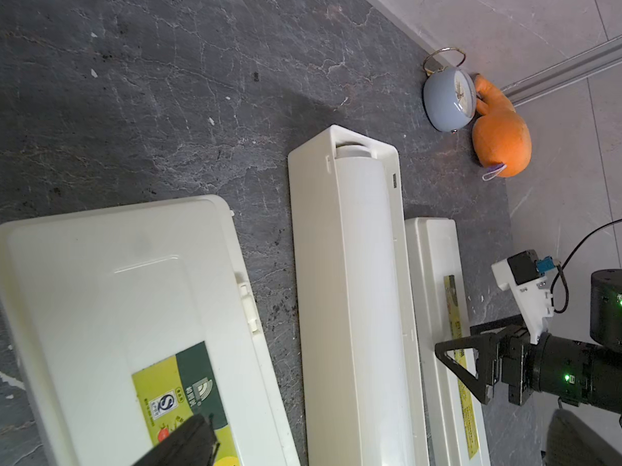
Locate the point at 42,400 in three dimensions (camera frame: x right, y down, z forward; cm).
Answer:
(-9.4, 5.7, 14.4)

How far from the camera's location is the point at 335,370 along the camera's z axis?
10.46 inches

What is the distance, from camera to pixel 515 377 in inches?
11.98

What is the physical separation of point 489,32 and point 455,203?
0.964 feet

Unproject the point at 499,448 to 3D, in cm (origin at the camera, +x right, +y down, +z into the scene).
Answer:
(29.9, 32.2, 48.9)

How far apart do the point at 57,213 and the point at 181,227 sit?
0.099 m

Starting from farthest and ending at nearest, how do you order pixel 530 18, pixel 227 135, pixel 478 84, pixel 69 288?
1. pixel 478 84
2. pixel 530 18
3. pixel 227 135
4. pixel 69 288

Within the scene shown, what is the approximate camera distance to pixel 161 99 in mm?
271

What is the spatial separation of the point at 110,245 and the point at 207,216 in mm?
40

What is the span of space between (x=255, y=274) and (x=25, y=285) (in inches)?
6.37

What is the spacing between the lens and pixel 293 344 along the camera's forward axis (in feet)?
0.987

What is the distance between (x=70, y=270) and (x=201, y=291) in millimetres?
47

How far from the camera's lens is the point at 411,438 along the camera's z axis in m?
0.271

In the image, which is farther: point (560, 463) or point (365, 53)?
point (365, 53)

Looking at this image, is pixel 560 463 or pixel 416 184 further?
pixel 416 184

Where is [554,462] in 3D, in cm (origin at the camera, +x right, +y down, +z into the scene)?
(6.5, 5.8, 8.0)

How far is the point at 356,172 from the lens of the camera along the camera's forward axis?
0.281 m

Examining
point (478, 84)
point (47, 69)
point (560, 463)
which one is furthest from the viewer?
point (478, 84)

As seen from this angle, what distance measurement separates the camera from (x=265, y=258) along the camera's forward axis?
299 millimetres

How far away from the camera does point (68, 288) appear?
14.5 cm

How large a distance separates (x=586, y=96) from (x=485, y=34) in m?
0.279

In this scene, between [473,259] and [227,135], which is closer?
[227,135]

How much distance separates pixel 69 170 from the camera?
0.765 ft
